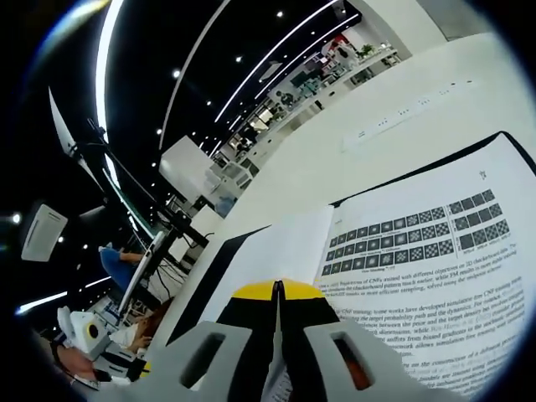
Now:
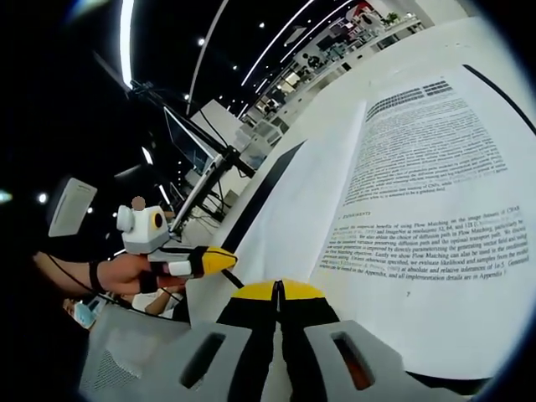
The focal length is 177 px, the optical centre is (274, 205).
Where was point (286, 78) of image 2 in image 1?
[260, 115]
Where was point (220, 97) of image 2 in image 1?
[193, 133]
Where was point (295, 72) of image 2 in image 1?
[268, 109]
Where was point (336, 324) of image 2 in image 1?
on the gripper
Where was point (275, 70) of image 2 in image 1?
[250, 107]
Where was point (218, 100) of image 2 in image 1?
[190, 136]
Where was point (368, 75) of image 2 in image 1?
[341, 126]
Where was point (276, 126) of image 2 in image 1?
[246, 167]
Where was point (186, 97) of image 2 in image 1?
[158, 132]
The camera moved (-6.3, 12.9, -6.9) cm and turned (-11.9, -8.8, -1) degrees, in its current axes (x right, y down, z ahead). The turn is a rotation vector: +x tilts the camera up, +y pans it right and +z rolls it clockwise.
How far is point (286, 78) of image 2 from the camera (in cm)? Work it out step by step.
Same point in image 1: (260, 115)
Lens distortion: too large to triangulate
Depth ~ 447.4 cm
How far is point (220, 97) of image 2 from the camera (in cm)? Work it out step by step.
Same point in image 1: (193, 133)
Lens distortion: too large to triangulate
Depth ~ 468.6 cm
